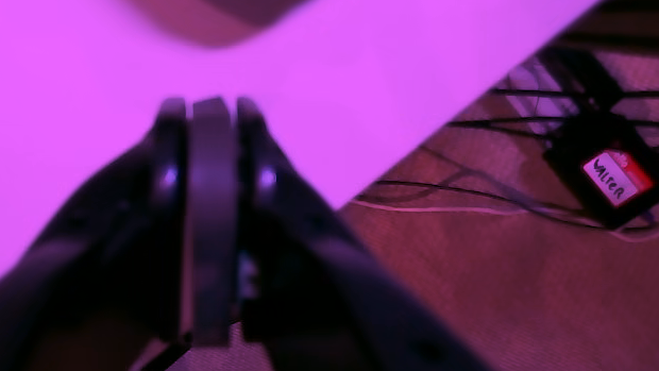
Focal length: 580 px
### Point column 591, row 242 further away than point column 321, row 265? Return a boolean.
True

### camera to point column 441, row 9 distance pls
About 13.4 cm.

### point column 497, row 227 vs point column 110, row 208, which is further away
Point column 497, row 227.

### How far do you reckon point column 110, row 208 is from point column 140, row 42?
About 5.3 cm.

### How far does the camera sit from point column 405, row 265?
About 93.2 cm.

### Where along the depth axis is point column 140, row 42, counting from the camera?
About 12.2 cm.

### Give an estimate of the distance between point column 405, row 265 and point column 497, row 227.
About 14.4 cm.

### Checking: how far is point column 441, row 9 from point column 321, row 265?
About 7.9 cm.

